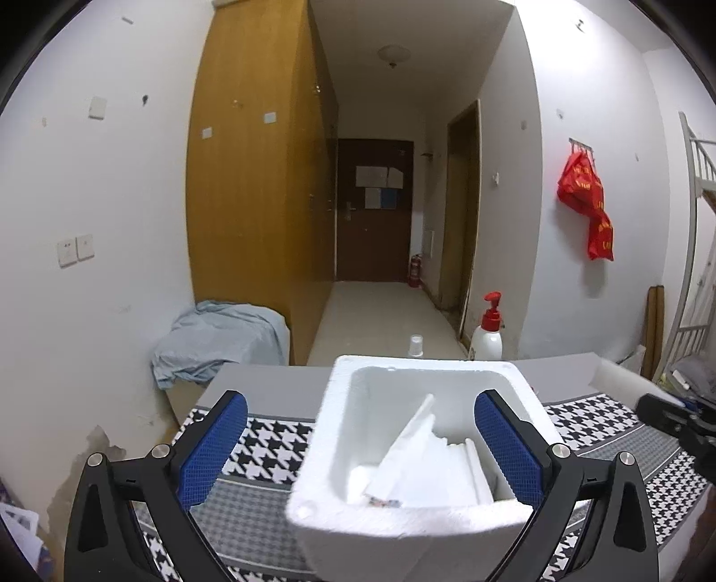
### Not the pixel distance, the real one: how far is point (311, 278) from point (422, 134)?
276 cm

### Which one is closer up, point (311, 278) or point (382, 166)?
point (311, 278)

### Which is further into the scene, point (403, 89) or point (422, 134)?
point (422, 134)

